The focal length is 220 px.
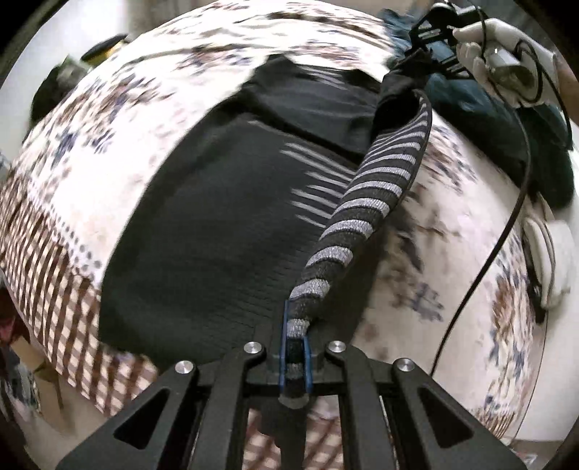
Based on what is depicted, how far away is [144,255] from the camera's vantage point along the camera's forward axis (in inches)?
8.62

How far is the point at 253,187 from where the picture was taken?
0.270 meters

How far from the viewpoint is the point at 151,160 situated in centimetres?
26.7

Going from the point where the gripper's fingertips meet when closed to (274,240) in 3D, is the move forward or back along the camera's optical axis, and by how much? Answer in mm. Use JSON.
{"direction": "forward", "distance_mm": 123}

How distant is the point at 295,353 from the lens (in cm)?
8.6

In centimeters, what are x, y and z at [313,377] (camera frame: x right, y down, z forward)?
(0.7, 4.5, 6.5)

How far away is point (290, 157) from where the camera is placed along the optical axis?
29.1 centimetres

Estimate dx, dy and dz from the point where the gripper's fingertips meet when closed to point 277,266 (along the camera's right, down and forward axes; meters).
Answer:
(-0.016, -0.012, 0.113)

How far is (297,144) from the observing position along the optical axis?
0.299 m

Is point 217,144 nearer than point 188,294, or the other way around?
point 188,294

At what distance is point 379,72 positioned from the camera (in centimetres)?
42.2

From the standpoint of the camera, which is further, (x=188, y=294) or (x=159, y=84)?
(x=159, y=84)

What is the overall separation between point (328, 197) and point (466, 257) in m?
0.275

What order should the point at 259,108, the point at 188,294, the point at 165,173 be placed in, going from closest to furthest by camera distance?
the point at 188,294 < the point at 165,173 < the point at 259,108

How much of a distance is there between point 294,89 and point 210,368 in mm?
425

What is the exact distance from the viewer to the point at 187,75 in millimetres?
326

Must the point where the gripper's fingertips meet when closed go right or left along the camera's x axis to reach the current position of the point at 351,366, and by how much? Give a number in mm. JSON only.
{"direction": "right", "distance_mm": 20}

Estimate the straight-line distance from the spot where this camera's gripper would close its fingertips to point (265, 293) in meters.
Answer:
0.106

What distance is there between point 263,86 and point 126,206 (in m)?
0.309

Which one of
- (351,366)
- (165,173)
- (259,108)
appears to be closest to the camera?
(351,366)

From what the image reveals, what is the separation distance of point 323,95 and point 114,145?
38.6cm

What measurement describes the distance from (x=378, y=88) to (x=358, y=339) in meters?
0.465

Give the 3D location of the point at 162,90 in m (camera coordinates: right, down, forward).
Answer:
(-0.262, -0.315, 0.305)

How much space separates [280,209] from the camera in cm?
26.7

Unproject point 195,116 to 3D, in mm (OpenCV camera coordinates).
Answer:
(-163, -217, 299)

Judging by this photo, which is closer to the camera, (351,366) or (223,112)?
(351,366)

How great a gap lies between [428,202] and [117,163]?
1.706 feet
